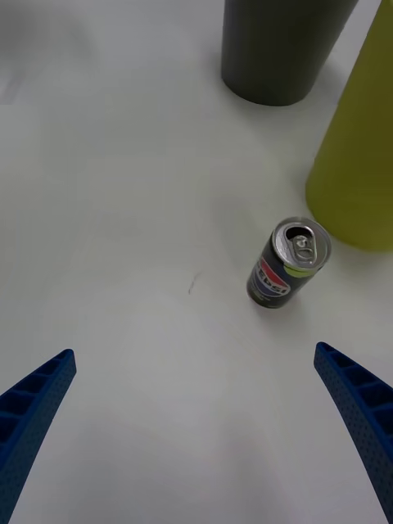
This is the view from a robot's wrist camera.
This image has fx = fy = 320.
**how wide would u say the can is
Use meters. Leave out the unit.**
0.048

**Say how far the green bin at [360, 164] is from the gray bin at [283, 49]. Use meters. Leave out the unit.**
0.226

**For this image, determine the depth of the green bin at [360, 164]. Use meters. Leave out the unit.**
0.311

